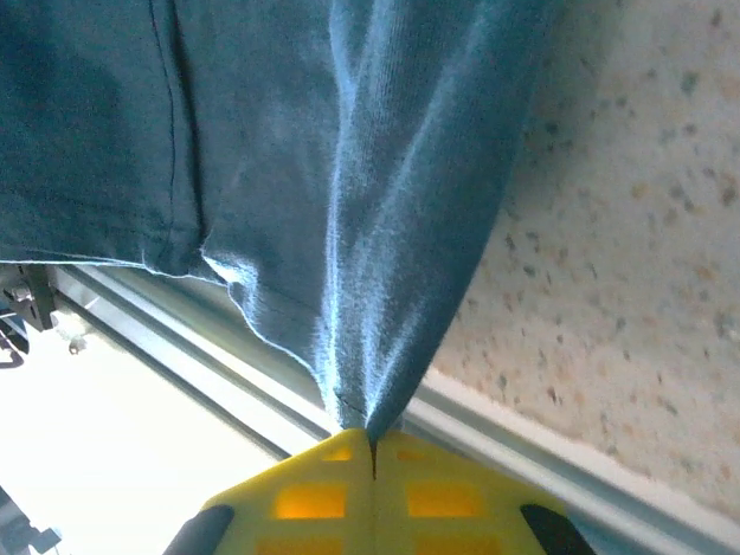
Report the depth value at point (486, 349). Report lengths in mm. Just the number.
131
Measure the straight-line distance from point (663, 21) to point (484, 228). Report lengths in mm. Just the number.
49
Find the difference in distance from the camera, point (484, 228) versus point (315, 502). Report lengths in mm. Just the number.
26
